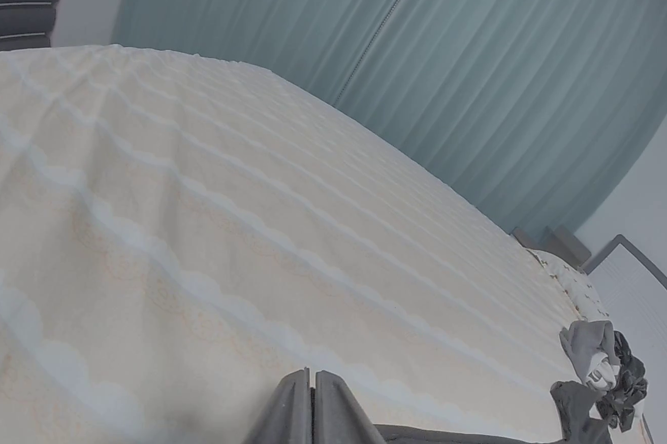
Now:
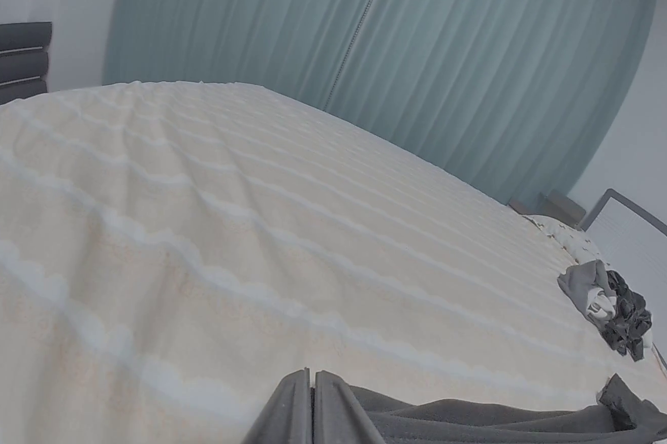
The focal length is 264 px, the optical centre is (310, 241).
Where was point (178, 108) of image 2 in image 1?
[147, 78]
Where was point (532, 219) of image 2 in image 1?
[536, 255]
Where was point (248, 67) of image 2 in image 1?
[259, 49]
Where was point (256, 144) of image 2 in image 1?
[225, 132]
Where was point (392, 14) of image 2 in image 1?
[422, 14]
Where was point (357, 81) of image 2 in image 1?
[374, 80]
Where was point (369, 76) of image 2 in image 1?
[387, 76]
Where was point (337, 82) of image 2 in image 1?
[352, 78]
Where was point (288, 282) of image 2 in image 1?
[171, 386]
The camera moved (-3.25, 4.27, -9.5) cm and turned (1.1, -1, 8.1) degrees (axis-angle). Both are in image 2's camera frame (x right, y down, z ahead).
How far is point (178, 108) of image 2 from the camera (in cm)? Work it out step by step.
Match in image 1: (147, 78)
Lens distortion: too large to triangulate
Depth by eye ≈ 43.8 cm
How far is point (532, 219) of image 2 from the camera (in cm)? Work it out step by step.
Match in image 1: (536, 255)
Lens distortion: too large to triangulate
Depth by eye ≈ 116.3 cm
